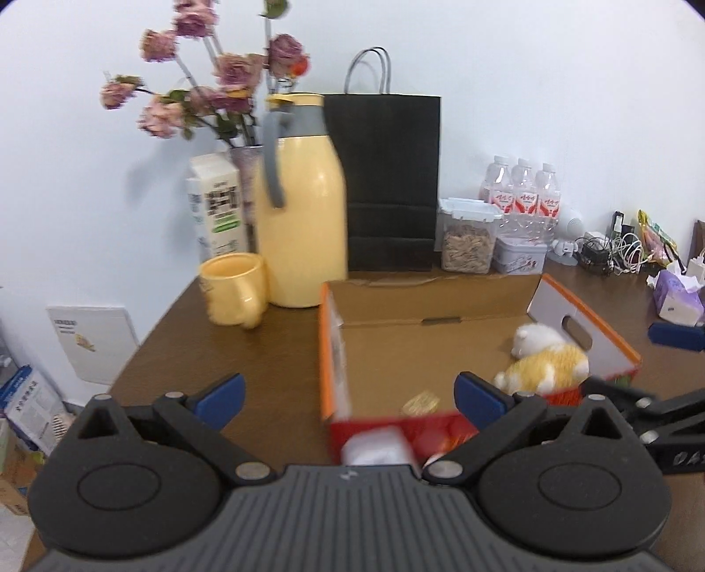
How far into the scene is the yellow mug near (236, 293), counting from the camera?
42.5cm.

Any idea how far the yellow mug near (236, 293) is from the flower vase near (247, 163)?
24.2cm.

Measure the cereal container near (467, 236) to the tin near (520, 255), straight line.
12.5cm.

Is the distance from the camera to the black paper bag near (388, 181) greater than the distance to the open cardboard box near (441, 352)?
Yes.

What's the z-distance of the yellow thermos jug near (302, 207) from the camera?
43.3cm.

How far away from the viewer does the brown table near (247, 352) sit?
40.2cm.

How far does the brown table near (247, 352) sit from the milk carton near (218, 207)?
25.9cm.

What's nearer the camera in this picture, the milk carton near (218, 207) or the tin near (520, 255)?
The milk carton.

